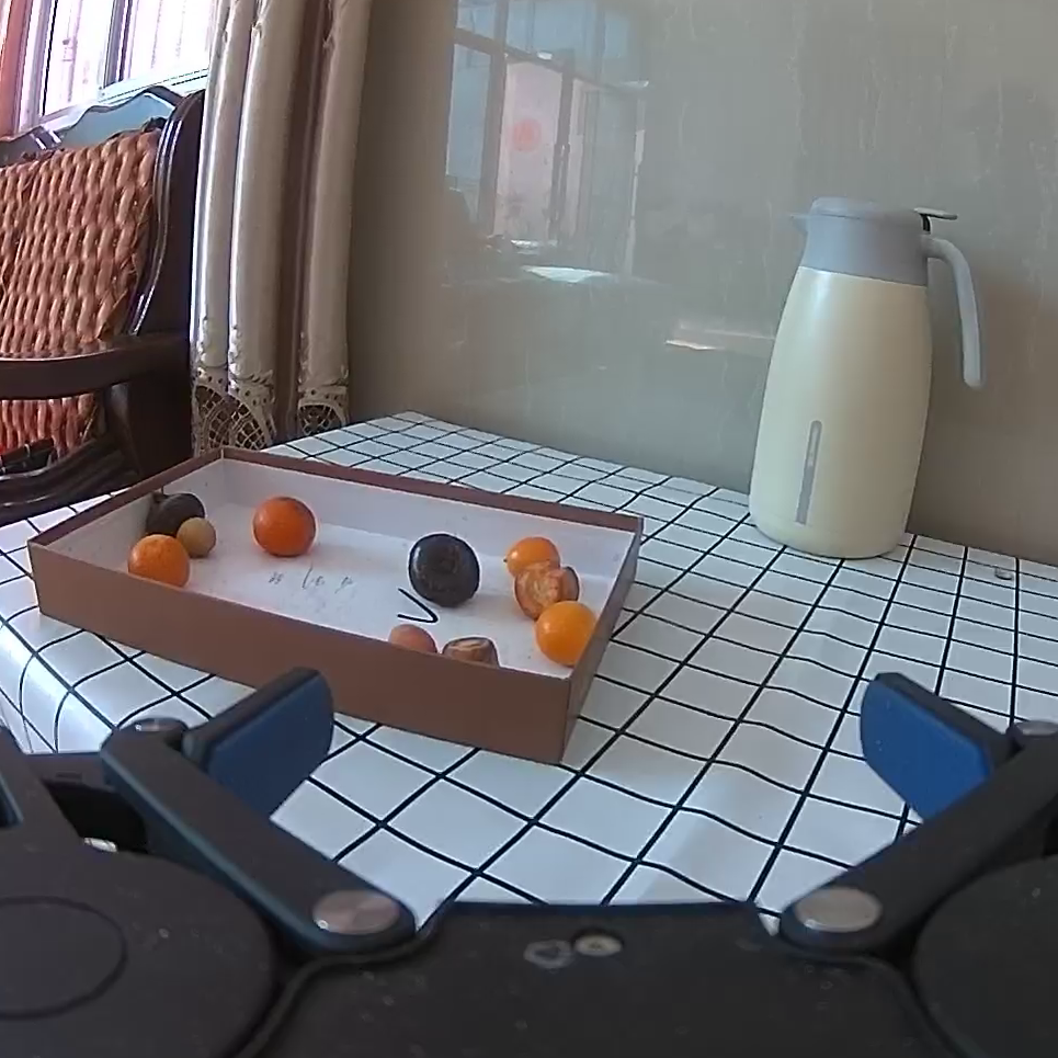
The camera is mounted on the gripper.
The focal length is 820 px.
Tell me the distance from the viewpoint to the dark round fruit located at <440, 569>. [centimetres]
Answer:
About 47.9 centimetres
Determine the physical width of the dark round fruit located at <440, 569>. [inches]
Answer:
About 1.7 inches
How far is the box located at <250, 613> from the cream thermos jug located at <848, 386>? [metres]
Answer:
About 0.433 metres
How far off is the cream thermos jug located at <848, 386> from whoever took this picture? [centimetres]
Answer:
About 58.3 centimetres
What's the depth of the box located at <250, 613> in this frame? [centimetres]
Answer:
About 36.6 centimetres
